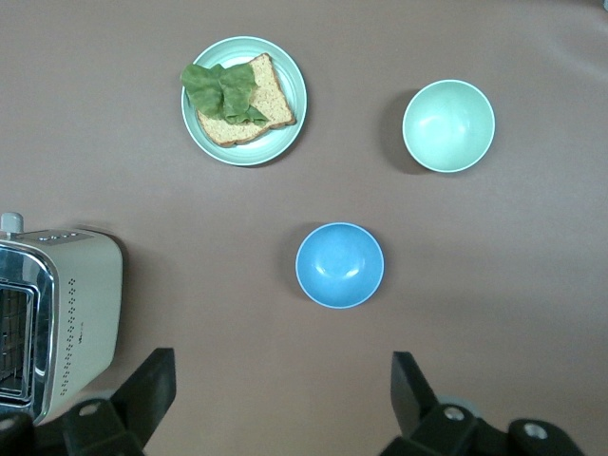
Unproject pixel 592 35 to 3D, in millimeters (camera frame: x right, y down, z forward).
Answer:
(446, -307, 573)

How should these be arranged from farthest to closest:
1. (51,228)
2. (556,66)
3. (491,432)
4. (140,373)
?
(51,228)
(556,66)
(140,373)
(491,432)

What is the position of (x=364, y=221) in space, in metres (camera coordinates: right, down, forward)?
(0.096, -0.017, 0.617)

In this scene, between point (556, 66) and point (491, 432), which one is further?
point (556, 66)

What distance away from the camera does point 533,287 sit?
0.61 m

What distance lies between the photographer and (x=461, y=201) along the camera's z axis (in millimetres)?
605

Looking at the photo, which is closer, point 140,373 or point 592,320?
point 140,373

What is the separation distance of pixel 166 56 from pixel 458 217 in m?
0.55

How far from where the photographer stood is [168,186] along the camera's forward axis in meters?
0.62

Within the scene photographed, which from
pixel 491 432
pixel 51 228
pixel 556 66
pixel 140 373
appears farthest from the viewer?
pixel 51 228

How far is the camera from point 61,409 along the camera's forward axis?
0.66 meters

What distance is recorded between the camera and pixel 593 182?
23.32 inches

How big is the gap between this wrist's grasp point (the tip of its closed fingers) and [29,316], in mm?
464

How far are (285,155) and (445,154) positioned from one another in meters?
0.26

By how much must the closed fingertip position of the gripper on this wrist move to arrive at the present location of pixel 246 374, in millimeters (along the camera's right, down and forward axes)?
(-97, 190, 485)

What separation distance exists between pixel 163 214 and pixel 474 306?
551mm

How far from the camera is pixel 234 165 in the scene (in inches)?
24.21

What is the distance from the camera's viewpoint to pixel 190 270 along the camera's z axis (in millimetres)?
635

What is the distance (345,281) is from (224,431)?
354 mm

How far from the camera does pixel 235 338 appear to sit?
0.64 metres

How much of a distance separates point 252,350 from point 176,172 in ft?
1.09

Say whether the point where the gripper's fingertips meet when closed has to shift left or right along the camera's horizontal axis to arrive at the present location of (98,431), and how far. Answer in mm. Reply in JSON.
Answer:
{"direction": "left", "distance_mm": 43}

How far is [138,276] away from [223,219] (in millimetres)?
183

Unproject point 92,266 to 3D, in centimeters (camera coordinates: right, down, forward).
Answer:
(-31.7, 5.1, 54.1)

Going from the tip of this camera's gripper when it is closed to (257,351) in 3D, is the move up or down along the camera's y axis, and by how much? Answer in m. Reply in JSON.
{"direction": "down", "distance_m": 0.146}

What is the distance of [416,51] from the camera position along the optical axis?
58.6 cm

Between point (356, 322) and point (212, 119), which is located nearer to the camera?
point (212, 119)
